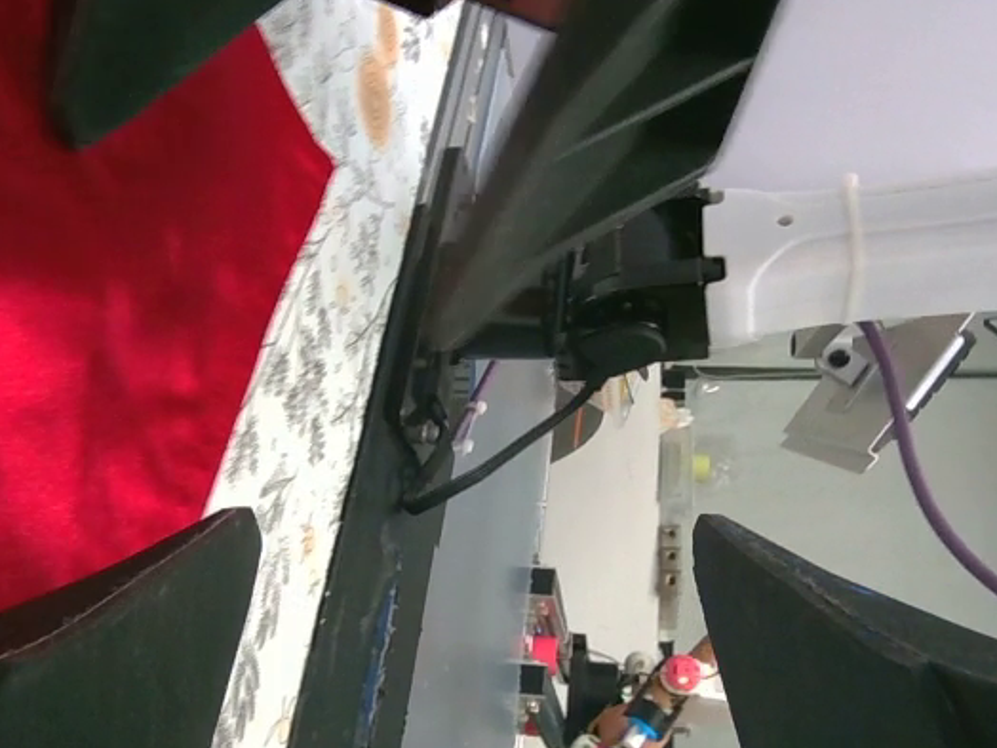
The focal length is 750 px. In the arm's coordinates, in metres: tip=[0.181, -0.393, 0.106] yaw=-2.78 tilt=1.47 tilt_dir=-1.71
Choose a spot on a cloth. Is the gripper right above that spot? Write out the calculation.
Cloth: pixel (82, 297)
Going straight down, the gripper lands at: (115, 529)
Offset right in the picture ≈ -0.021 m
Offset up in the picture ≈ 0.046 m
Picture right, in the arm's axes = (cos(yaw), sin(yaw)) = (cos(-2.78), sin(-2.78)) = (-0.935, -0.354)
Picture up, in the arm's axes = (-sin(yaw), cos(yaw)) = (0.354, -0.935)
Move = offset right × picture right + offset up × picture up = -0.021 × (-0.935, -0.354) + 0.046 × (0.354, -0.935) = (0.036, -0.036) m
New position = tip + move = (0.181, -0.393) + (0.036, -0.036) = (0.217, -0.429) m
Distance to move = √(0.036² + (-0.036)²) = 0.051 m
Lined up (within 0.02 m)? 0.051 ≥ 0.02, so no
